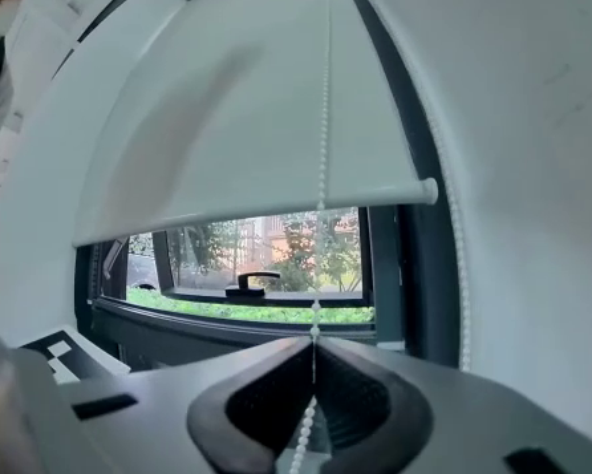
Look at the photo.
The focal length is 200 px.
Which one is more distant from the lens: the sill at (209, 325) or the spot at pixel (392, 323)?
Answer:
The farther one is the sill at (209, 325).
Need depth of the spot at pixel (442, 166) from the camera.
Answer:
The spot at pixel (442, 166) sits about 17.2 cm away.
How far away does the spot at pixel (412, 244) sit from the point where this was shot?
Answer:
19.5 cm or so.
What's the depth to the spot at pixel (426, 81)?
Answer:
The camera is 16.5 cm from the spot at pixel (426, 81).
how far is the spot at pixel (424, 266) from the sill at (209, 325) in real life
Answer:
It comes to 29.3 cm.
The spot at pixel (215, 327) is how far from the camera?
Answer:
Approximately 26.8 cm.
